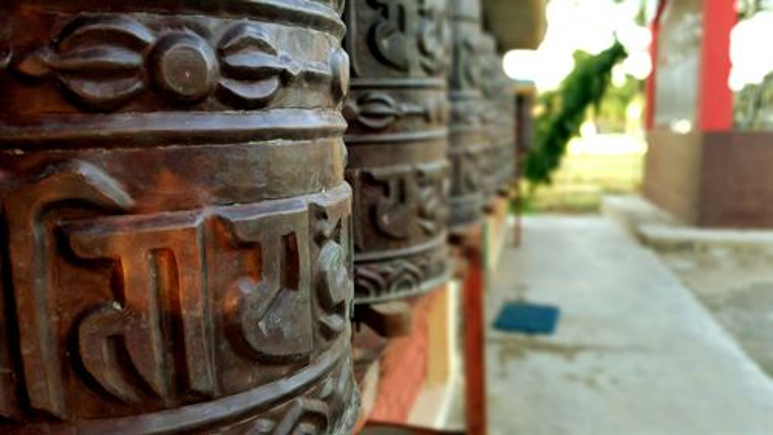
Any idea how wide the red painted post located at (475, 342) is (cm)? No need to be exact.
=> 6
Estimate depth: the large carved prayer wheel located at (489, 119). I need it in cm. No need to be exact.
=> 340
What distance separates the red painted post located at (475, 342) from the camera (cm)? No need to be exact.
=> 335
